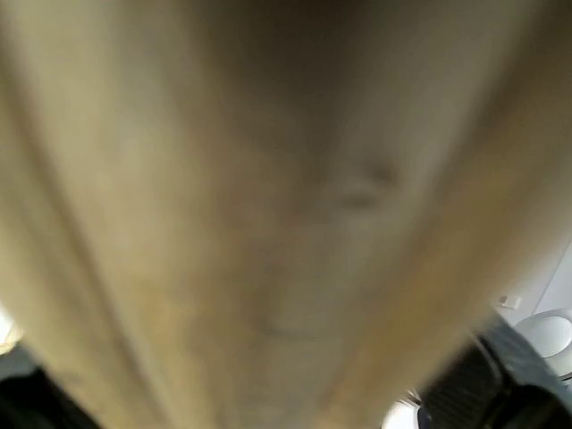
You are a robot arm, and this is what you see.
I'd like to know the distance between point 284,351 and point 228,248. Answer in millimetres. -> 41mm.
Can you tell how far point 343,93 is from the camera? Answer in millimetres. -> 92mm.
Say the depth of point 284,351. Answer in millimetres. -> 82mm.
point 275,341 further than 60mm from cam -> Yes.
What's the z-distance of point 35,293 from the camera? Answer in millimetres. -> 79mm.
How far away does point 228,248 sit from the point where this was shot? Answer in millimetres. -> 100mm.
